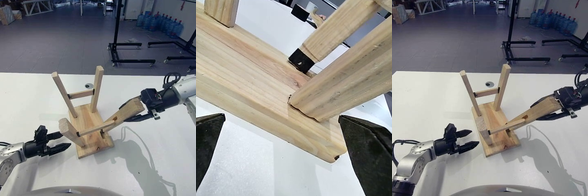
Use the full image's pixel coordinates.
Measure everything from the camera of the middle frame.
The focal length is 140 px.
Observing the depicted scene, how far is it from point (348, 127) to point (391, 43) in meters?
0.06

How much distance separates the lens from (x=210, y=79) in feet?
0.37

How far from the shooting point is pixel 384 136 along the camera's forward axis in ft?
0.21

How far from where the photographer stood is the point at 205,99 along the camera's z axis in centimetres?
12.4

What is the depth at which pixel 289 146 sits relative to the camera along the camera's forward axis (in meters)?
0.14

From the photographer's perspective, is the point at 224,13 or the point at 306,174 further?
the point at 224,13

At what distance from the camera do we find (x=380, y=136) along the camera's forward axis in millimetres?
64

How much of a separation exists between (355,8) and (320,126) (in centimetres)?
15.6

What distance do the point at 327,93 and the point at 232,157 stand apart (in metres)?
0.10

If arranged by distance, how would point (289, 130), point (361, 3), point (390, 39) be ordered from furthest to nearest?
point (361, 3), point (289, 130), point (390, 39)

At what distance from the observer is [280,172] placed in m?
0.12

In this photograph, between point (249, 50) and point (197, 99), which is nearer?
point (197, 99)

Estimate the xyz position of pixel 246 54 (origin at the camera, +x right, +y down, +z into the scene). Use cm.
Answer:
(-5.9, -5.4, 17.6)

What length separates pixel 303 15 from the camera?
2.632ft

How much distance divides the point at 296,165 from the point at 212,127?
0.276 ft

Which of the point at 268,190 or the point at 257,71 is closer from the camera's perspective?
the point at 268,190

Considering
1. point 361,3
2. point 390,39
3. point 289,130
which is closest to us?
point 390,39

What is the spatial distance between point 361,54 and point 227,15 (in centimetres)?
19.2

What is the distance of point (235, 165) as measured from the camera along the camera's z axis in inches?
4.03

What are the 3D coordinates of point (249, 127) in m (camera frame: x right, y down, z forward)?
(-0.042, 0.029, 0.129)

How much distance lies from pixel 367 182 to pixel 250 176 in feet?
0.26

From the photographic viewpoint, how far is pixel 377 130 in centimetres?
6.9

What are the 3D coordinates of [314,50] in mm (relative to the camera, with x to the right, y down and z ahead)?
(32, -73, 220)
